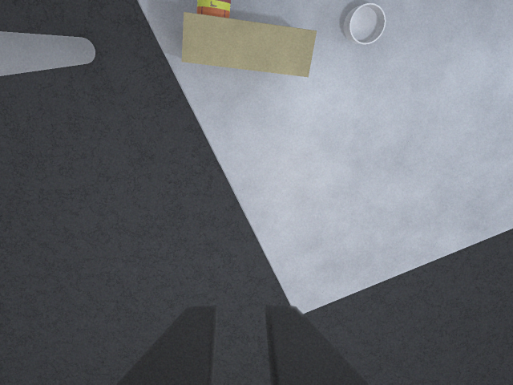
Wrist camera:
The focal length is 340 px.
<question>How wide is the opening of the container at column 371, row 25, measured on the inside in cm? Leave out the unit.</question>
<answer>4.1</answer>
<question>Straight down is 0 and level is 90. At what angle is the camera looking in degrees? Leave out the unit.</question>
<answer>24</answer>
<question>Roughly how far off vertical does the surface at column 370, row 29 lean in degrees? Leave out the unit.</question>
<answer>89</answer>
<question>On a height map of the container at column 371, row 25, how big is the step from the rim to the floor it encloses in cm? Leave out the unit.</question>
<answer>1.7</answer>
